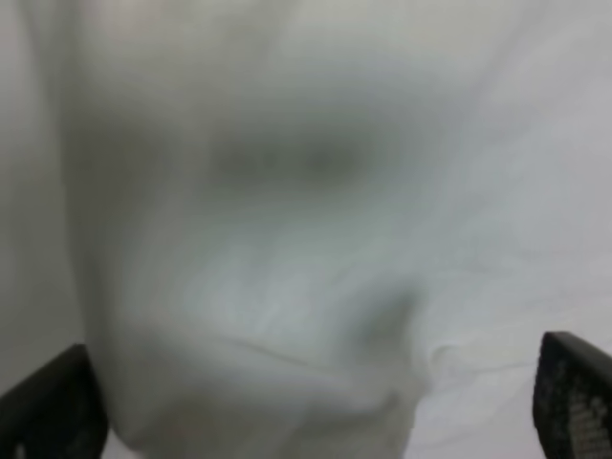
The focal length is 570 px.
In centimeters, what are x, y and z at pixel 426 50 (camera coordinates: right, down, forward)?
(2.1, -3.1, 9.9)

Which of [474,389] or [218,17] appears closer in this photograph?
[218,17]

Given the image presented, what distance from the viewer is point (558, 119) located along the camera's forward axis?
112mm

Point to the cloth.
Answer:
(288, 240)

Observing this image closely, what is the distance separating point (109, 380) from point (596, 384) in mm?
90

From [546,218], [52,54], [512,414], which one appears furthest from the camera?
[512,414]

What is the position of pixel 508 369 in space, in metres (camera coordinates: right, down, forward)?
(0.058, 0.038, 0.164)

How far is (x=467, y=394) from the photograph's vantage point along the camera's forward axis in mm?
168

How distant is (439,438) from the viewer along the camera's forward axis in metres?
0.179

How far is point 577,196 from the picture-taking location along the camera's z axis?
126 millimetres

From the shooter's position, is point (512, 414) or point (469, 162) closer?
point (469, 162)

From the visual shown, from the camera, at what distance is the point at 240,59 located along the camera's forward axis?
0.325ft

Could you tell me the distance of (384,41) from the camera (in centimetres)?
9.8

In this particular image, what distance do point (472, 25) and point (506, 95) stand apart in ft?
0.051

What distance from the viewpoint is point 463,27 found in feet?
0.321

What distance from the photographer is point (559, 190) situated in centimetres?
12.4

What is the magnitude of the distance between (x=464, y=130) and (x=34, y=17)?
0.076 m
